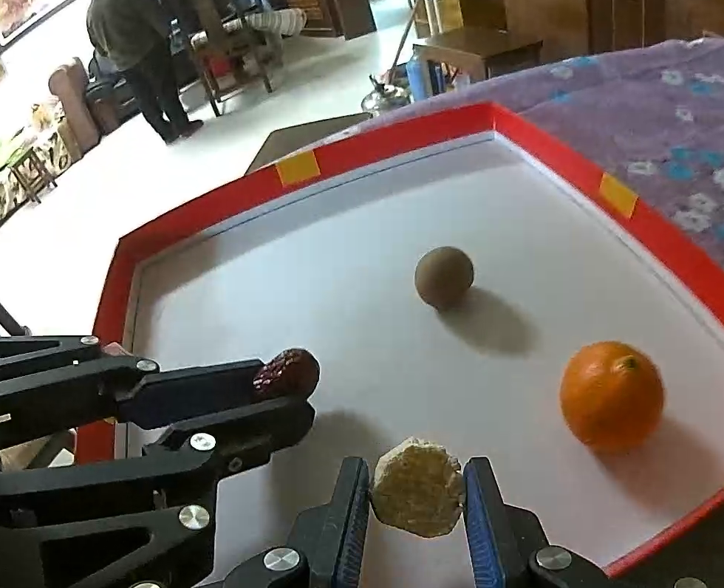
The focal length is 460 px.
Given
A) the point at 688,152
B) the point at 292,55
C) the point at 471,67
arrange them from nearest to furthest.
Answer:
the point at 688,152 < the point at 471,67 < the point at 292,55

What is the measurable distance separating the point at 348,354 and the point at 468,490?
9.2 centimetres

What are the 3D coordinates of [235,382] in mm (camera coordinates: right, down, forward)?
(-45, 30, 154)

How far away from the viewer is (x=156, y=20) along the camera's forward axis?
84.27 inches

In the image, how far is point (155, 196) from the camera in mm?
2235

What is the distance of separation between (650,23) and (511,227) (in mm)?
1402

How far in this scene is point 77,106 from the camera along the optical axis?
3337 mm

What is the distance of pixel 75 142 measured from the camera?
3.48m

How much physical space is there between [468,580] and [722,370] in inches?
4.98

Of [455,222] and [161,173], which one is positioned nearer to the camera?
[455,222]

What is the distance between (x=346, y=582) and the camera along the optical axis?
7.2 centimetres

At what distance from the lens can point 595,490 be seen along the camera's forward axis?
0.12 metres

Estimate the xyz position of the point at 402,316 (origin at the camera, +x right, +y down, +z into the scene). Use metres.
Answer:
(0.017, 0.010, 0.193)

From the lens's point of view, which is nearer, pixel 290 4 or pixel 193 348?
pixel 193 348

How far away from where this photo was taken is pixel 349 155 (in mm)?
282

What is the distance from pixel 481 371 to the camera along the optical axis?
0.16 m

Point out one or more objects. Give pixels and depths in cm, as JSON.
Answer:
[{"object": "orange", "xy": [611, 395], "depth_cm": 11.3}]

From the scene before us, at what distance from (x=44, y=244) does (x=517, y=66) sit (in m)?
2.85
